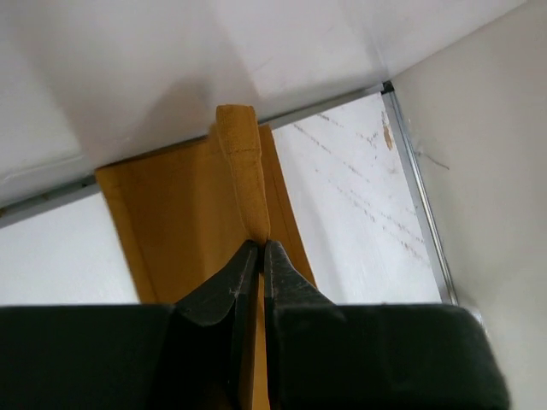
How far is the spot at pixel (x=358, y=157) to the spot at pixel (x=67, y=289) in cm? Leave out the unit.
34.1

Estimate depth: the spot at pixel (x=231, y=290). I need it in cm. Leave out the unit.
8.7

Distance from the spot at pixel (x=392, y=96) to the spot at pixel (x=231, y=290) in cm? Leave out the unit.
41.4

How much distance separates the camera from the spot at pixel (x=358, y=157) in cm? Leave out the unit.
41.0

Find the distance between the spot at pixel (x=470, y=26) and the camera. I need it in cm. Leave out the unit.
28.3

